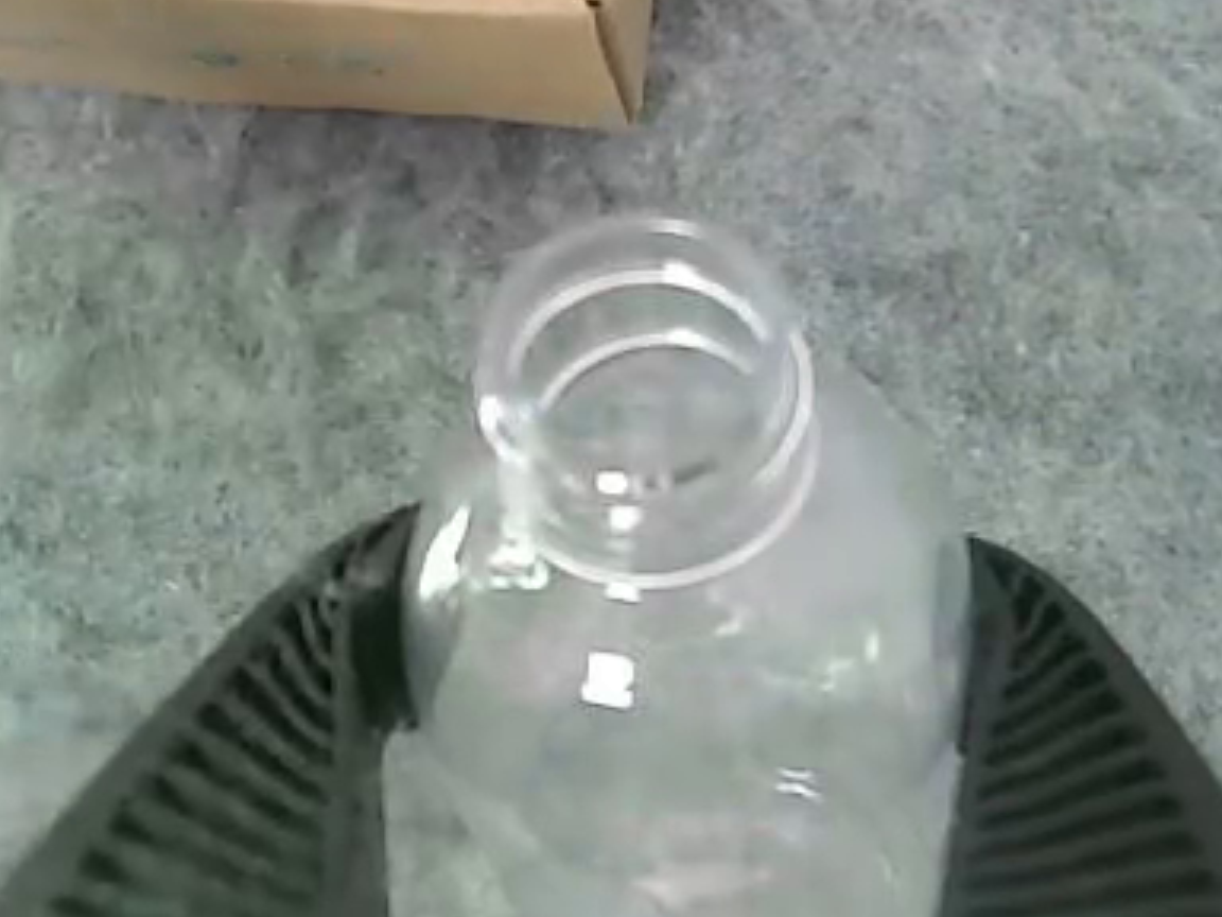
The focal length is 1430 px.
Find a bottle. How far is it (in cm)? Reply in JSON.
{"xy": [685, 581], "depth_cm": 10.3}
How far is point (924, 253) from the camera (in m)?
0.233
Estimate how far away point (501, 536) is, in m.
0.109
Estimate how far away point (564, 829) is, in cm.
11.6
